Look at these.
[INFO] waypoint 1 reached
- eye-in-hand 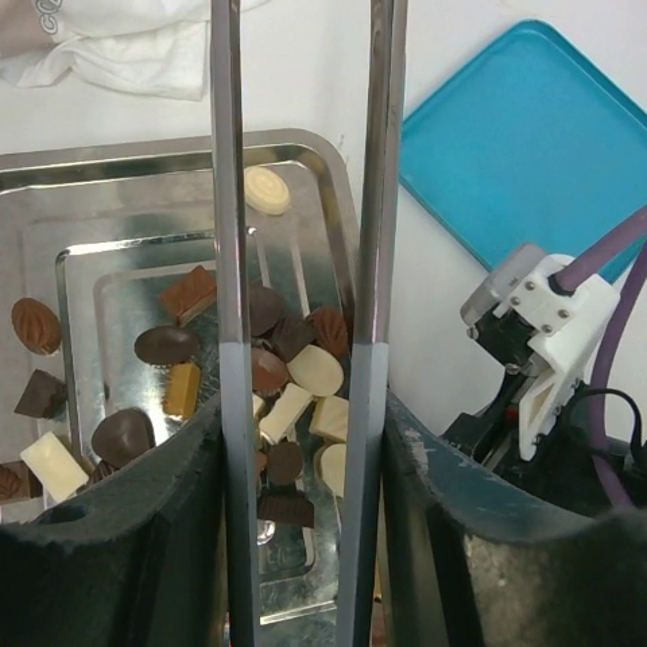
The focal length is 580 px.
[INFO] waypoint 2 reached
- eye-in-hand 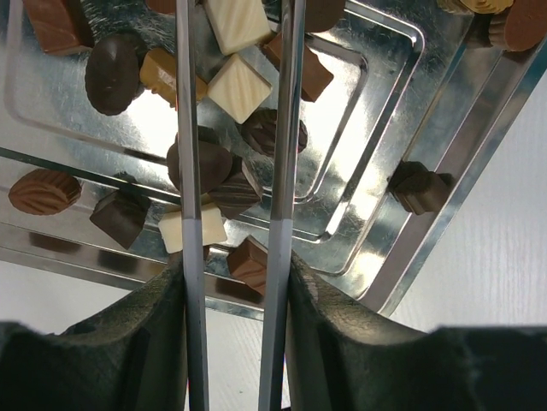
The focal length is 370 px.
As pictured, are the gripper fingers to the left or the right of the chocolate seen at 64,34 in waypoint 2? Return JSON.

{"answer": "right"}

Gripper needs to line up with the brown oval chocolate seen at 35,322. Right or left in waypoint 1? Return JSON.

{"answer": "left"}

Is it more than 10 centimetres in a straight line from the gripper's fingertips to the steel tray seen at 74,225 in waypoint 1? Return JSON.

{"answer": true}

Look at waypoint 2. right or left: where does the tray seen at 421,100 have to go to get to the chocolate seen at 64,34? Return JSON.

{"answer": "left"}

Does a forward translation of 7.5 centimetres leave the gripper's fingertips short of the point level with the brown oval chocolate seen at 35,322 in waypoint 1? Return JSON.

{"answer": true}

